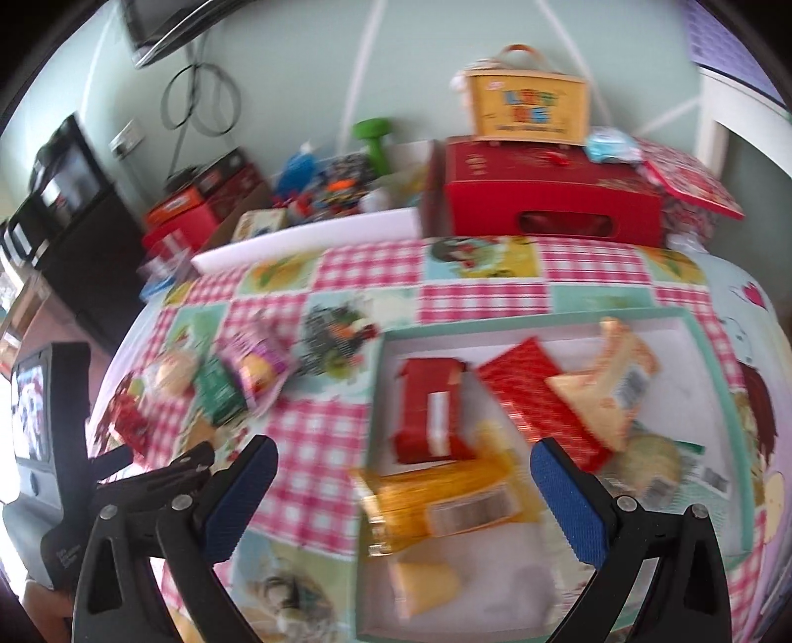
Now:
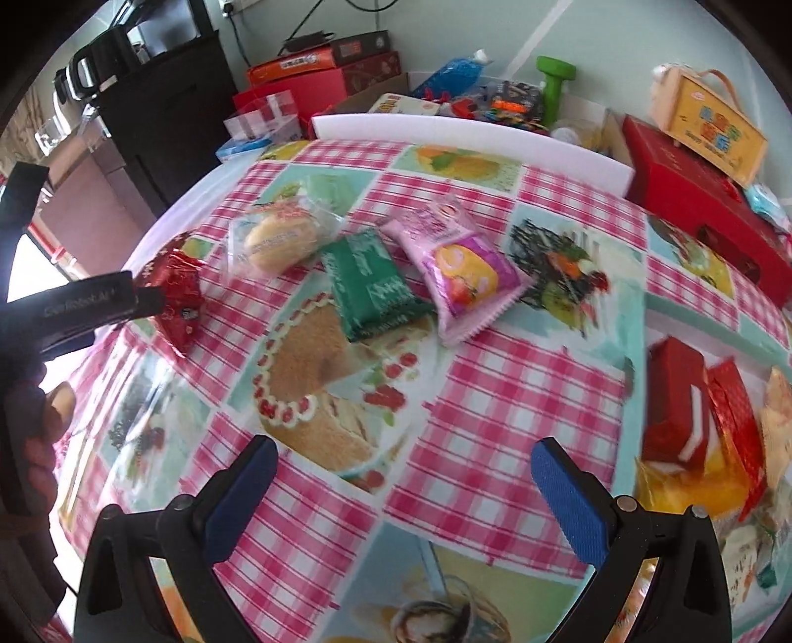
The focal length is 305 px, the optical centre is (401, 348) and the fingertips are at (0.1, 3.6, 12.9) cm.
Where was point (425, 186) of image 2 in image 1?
[255, 304]
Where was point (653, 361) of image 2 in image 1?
[400, 382]
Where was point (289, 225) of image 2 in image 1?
[171, 367]
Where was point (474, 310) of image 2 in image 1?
[266, 392]
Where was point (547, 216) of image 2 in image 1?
[331, 296]
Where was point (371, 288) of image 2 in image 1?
[215, 395]
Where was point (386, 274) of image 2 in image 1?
[221, 384]
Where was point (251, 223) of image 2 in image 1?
[155, 369]
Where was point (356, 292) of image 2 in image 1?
[209, 399]
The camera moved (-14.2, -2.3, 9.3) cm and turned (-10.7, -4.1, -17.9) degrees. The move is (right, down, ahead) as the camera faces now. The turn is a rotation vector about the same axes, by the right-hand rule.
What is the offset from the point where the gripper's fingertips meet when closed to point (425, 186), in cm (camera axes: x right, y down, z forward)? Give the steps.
Match in image 1: (255, 304)
Lens distortion: too large to triangulate
Estimated depth ≈ 24.0 cm
Right of the camera ≈ 2.1 cm
Down from the camera ≈ -14.2 cm
From the fingertips = (right, down, depth) - fingertips = (2.1, -14.2, 24.0) - (0.1, 3.6, 12.9) = (2.0, -17.8, 11.1) cm
Between the fingers? no
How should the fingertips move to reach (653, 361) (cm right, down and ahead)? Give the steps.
Match in image 1: (400, 382)
Lens distortion: too large to triangulate
Estimated depth ≈ 14.2 cm
Right of the camera ≈ 15.7 cm
Down from the camera ≈ 0.8 cm
From the fingertips = (right, down, depth) - fingertips = (15.7, 0.8, 14.2) - (0.1, 3.6, 12.9) = (15.6, -2.8, 1.3) cm
Between the fingers? no
